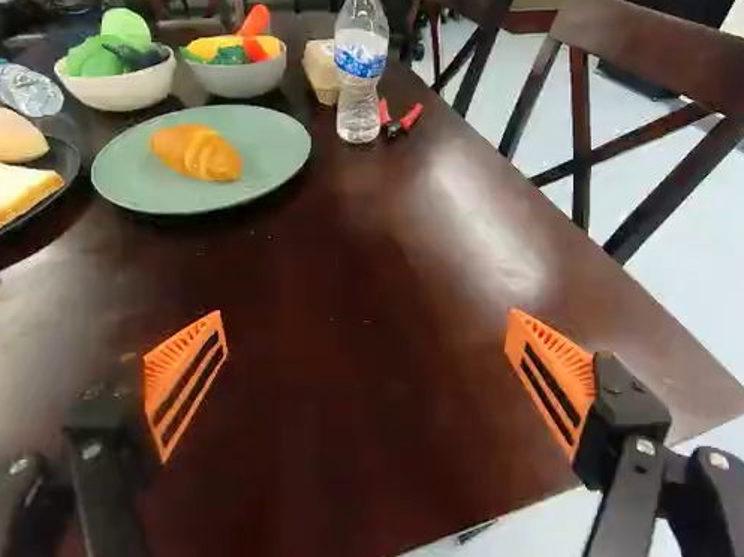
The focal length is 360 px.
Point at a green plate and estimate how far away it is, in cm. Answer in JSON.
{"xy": [273, 142], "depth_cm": 48.1}
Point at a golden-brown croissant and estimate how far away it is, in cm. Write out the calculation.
Pixel: (193, 150)
Edge pixels: (196, 125), (196, 177)
Span in the image = 177 - 125 = 52 px
True span ≈ 6.3 cm
Depth = focal length * true span / span in the image = 360 * 6.3 / 52 = 43.6 cm
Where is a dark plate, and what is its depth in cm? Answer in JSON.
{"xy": [60, 157], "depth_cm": 44.6}
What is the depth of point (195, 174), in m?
0.419
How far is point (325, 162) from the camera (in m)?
0.465
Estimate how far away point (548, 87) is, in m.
2.644
